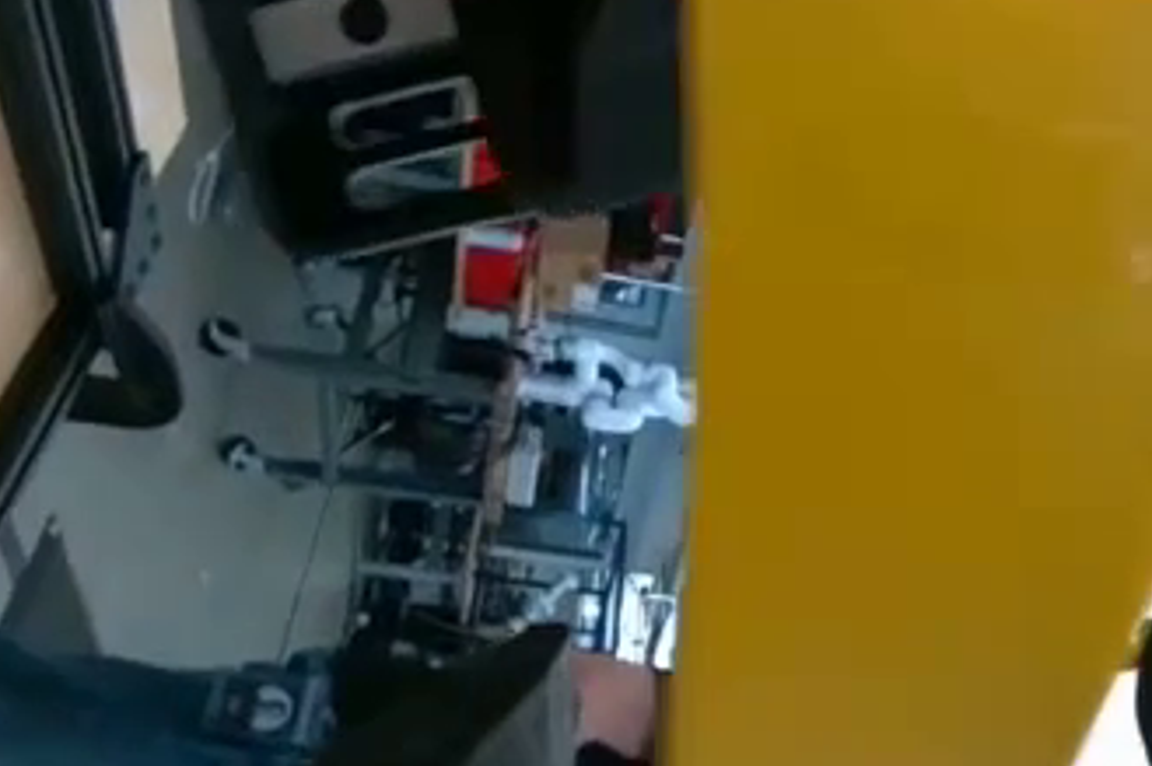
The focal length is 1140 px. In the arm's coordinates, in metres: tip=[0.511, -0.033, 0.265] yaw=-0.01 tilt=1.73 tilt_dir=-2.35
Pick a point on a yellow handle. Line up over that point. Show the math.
Yellow handle: pixel (1055, 33)
Where the gripper would land: left of the picture
Error right in the picture: about 0.063 m
Error up in the picture: about -0.015 m
Picture right, in the arm's axes = (cos(yaw), sin(yaw)) = (cos(-0.01), sin(-0.01)) = (1.000, -0.010)
Picture up, in the arm's axes = (-sin(yaw), cos(yaw)) = (0.010, 1.000)
Move = error right * picture right + error up * picture up = 0.063 * (1.000, -0.010) + (-0.015) * (0.010, 1.000) = (0.063, -0.016) m
New position = tip + move = (0.511, -0.033) + (0.063, -0.016) = (0.574, -0.049) m
Distance to move = sqrt(0.063^2 + (-0.016)^2) = 0.065 m
Already lined up (within 0.02 m)? 0.065 >= 0.02, so no
